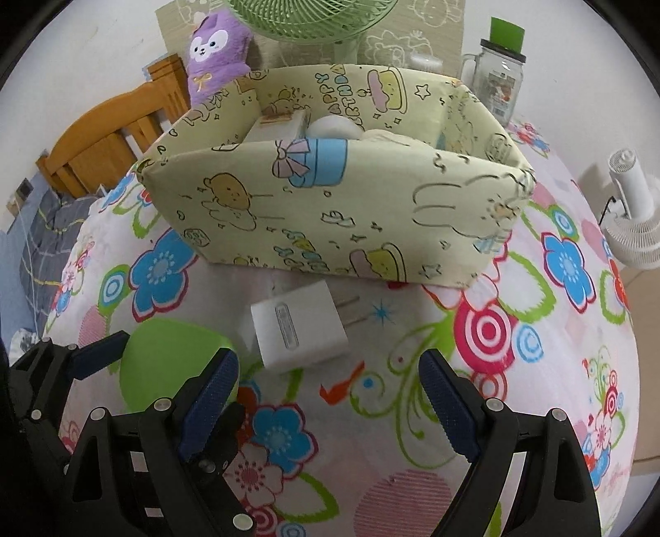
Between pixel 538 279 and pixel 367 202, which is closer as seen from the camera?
pixel 367 202

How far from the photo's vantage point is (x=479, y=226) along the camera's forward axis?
0.100 metres

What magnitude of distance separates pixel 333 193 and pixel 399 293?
0.087 meters

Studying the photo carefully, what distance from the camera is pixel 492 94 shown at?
233mm

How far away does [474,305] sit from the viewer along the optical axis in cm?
15.2

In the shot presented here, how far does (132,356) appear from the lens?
0.414 feet

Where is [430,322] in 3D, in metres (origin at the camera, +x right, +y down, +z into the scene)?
(0.064, 0.025, 0.149)

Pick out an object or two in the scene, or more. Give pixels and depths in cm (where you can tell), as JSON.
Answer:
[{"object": "cartoon-print fabric box", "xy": [330, 215], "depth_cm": 11.1}, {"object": "floral cloth", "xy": [515, 330], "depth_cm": 13.9}, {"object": "white plug charger", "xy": [297, 330], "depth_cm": 12.9}, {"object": "glass jar", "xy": [495, 78]}, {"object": "green case", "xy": [164, 359], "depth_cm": 12.6}, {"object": "white fan", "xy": [635, 218]}]

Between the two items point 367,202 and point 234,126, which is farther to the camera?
point 234,126

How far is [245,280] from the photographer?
0.571 ft

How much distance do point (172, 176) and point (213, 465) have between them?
129mm

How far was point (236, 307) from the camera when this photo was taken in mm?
165

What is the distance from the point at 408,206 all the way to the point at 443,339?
89mm

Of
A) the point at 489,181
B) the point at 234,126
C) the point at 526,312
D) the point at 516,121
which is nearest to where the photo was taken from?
the point at 489,181

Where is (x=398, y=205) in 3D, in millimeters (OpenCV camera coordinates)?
(29, -32, 98)

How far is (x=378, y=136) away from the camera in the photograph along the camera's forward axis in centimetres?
17.4

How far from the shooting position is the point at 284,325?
5.14 inches

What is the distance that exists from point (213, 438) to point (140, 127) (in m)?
0.735
